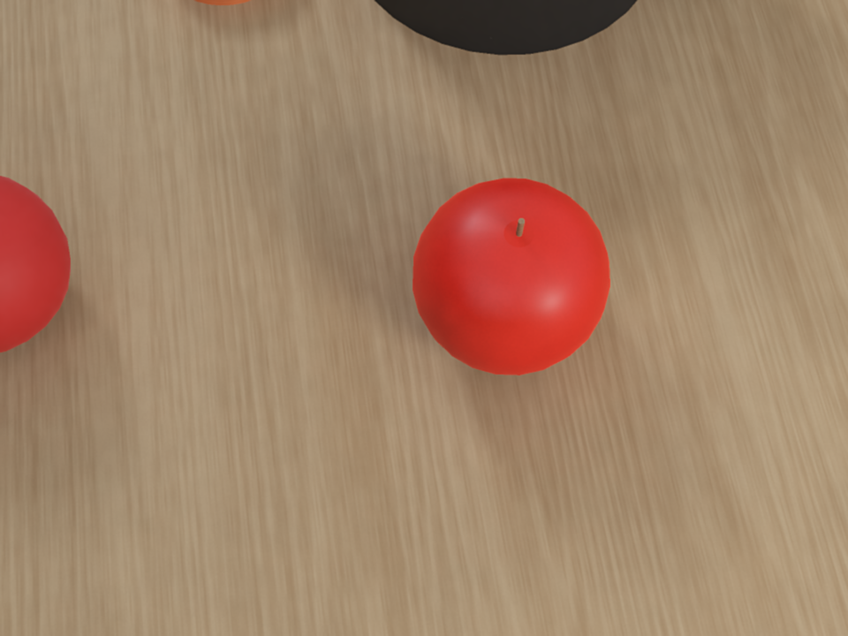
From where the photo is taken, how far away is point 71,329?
19.74 inches

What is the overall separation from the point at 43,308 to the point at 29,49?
163 mm

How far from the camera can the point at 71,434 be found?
1.582 ft

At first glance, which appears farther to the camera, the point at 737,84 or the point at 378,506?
the point at 737,84

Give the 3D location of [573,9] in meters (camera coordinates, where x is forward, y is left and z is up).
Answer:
(0.539, -0.070, 0.145)

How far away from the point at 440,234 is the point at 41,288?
0.160 m

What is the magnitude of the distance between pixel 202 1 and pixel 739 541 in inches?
14.16

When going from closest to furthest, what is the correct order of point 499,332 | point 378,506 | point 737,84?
point 499,332, point 378,506, point 737,84

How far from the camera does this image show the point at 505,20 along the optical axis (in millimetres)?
539

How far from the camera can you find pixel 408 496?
1.555ft

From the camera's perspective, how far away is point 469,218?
1.465 ft

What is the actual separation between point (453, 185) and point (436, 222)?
0.080 m

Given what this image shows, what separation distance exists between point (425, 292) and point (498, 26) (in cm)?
15.9

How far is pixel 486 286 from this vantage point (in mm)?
437

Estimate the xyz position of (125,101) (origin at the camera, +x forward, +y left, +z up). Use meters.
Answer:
(0.549, 0.142, 0.103)

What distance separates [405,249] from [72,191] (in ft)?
0.510

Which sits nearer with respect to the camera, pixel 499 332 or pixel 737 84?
pixel 499 332

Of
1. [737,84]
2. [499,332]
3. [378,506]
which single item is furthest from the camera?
[737,84]

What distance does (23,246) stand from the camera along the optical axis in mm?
451

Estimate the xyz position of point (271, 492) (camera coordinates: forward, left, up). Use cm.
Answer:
(47.4, 6.3, -7.2)

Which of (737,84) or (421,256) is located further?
(737,84)

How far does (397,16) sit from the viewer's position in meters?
0.568

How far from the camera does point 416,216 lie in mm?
527
